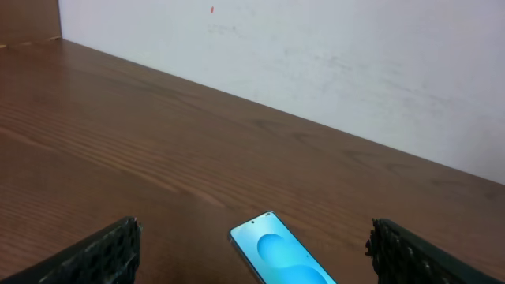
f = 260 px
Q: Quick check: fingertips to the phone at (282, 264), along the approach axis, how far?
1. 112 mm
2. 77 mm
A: 1.
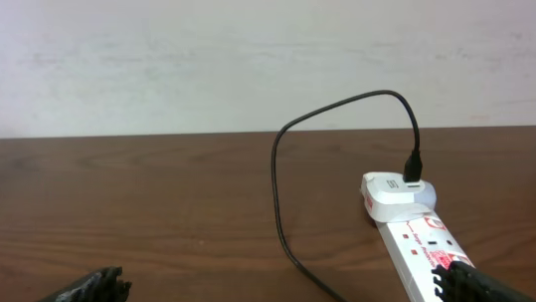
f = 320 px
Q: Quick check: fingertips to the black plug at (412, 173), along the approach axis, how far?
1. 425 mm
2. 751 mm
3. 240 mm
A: 3.
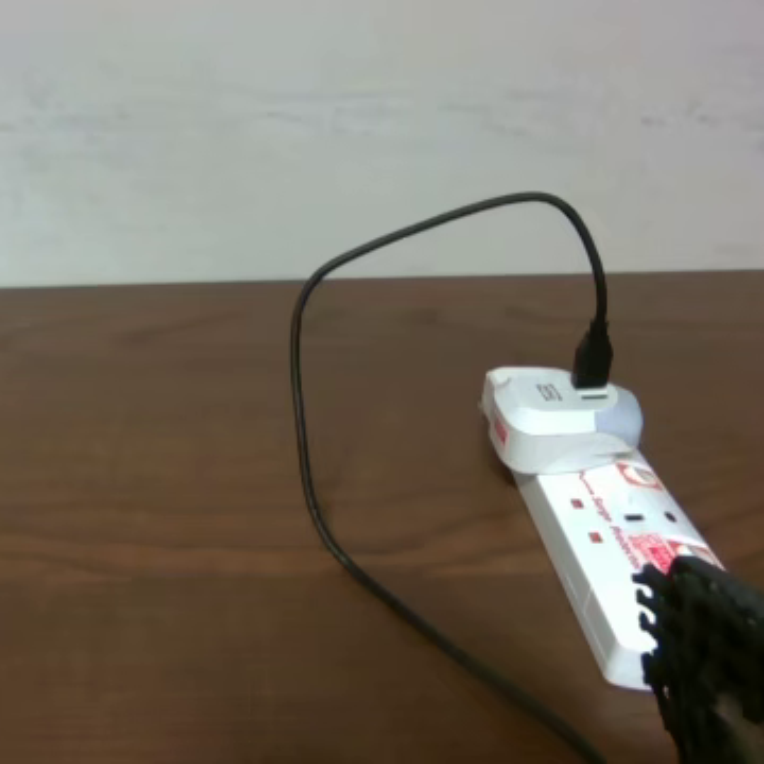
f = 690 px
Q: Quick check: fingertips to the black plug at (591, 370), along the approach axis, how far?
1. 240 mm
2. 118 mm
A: 1.
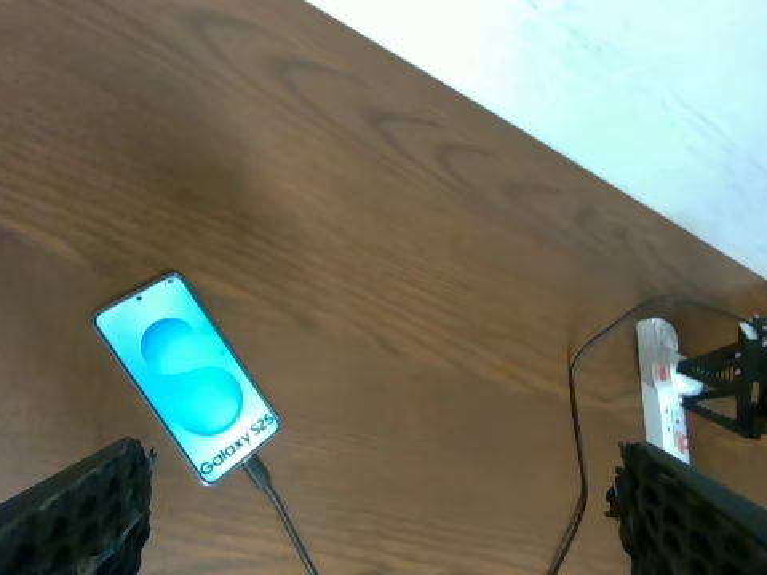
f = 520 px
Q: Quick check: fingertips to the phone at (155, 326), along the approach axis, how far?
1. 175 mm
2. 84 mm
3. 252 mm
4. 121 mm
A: 3.
